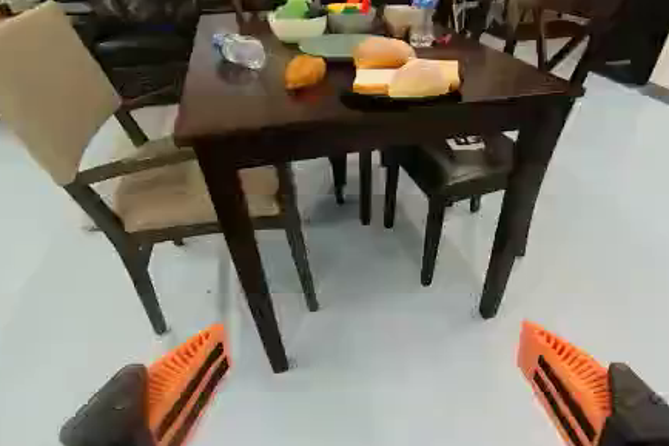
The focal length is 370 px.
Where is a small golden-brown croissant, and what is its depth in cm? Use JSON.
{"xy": [304, 71], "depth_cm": 72.6}
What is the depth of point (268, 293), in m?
0.861
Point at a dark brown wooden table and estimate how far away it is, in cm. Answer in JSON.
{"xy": [228, 101], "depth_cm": 67.6}
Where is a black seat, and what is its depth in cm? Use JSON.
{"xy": [460, 165], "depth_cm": 109.8}
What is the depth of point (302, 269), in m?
1.088
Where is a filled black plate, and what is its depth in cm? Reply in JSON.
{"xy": [398, 104], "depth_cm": 67.2}
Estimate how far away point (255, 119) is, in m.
0.615
